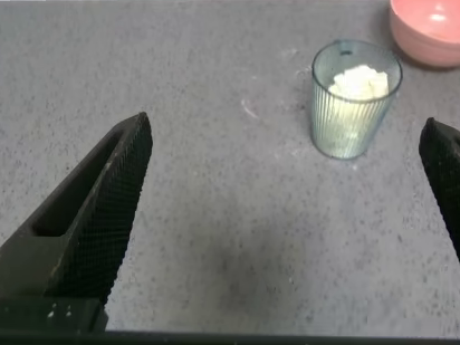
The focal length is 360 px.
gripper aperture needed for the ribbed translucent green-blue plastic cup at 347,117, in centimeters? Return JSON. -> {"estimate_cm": 7.1}
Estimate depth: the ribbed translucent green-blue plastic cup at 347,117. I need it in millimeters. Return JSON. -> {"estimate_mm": 338}
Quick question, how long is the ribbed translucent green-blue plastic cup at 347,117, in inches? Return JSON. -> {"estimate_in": 4.9}
